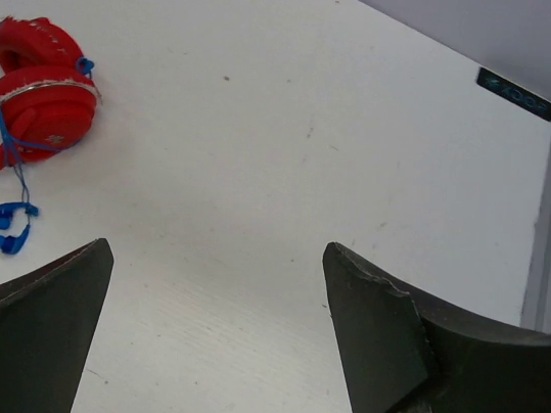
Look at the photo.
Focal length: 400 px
Input: I need to center on the red headband. Shift left or right?
Output: Left.
Input: if the hand moves 10 cm straight ahead, does it still fall short of the red headband
Output: Yes.
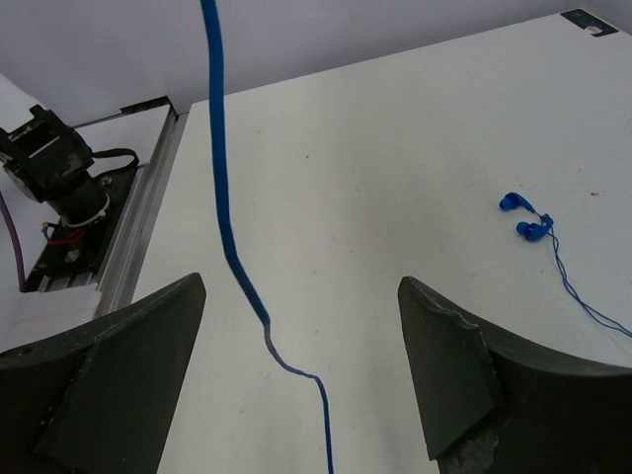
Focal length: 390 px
Input: I need to center on the headphones at (531, 232). Shift left or right?
Output: Right.
Input: if the hand moves 20 cm straight ahead, does it still fall short of the headphones at (531, 232)
Output: No.
